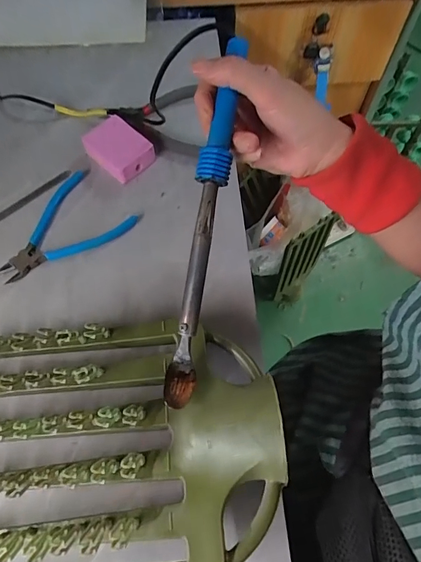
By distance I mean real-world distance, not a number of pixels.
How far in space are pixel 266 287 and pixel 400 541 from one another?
0.950m

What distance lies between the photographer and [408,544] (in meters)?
0.293

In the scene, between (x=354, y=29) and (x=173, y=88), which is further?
(x=354, y=29)

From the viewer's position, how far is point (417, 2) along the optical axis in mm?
678

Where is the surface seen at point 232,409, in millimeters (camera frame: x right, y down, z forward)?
(17, 99, 309)

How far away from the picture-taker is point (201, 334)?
0.351m

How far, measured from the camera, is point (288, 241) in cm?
92.3

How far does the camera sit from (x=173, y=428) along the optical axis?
1.032ft

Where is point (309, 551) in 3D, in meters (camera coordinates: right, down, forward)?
(0.092, 0.253, 0.378)

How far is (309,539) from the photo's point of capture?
1.249ft

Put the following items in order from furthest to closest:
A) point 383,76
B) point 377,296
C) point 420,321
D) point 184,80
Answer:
1. point 377,296
2. point 383,76
3. point 184,80
4. point 420,321

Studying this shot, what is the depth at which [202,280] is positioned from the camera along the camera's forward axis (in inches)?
12.40

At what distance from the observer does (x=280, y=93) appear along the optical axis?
311 mm

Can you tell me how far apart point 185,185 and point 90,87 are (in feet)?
1.021

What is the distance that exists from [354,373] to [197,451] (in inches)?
8.79

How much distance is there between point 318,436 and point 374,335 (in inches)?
5.91

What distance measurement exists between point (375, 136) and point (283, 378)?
282 millimetres

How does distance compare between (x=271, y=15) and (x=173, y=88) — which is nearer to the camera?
(x=173, y=88)

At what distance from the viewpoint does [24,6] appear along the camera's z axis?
0.675 metres

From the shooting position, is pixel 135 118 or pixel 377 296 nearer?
pixel 135 118

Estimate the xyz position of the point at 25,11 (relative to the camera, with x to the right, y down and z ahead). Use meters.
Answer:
(-0.315, -0.460, 0.689)

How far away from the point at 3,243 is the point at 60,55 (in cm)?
35.7

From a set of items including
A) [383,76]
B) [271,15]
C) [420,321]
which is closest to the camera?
[420,321]
